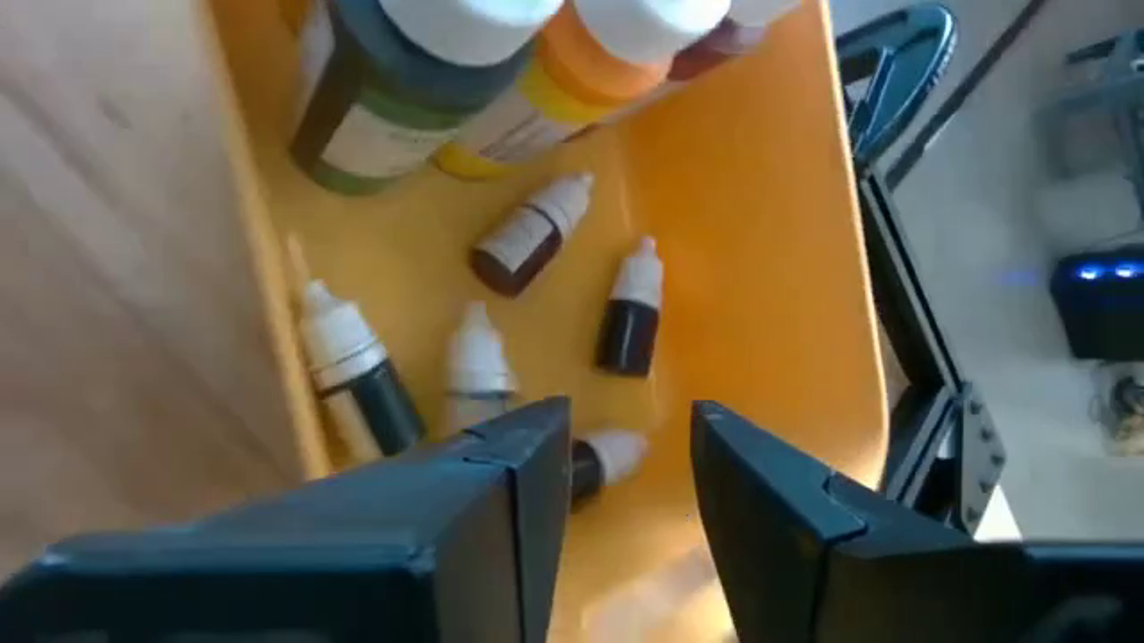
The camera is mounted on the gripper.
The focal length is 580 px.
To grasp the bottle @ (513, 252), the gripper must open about 17 mm.
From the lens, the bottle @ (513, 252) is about 173 mm away.
